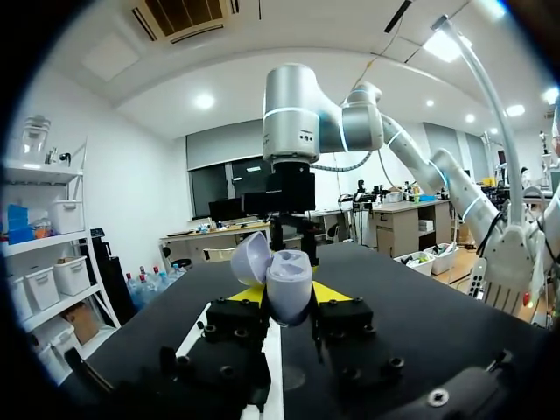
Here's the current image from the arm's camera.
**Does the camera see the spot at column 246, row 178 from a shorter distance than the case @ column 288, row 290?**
Nope.

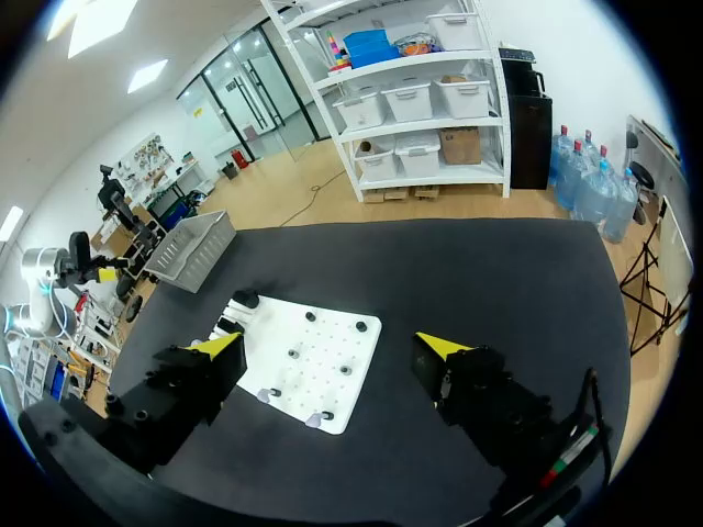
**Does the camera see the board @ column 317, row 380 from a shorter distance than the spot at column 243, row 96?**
Yep.

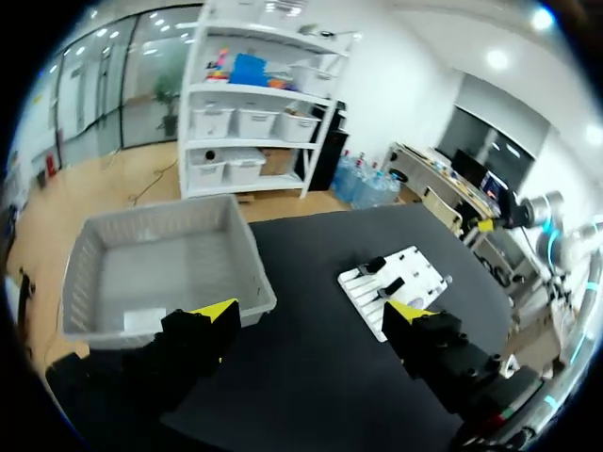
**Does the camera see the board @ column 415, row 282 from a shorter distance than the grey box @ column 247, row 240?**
Nope.

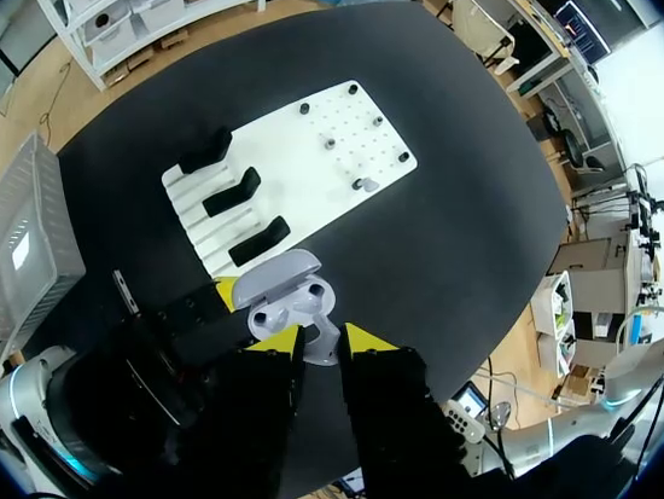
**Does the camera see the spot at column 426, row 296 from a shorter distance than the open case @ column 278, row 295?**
Nope.

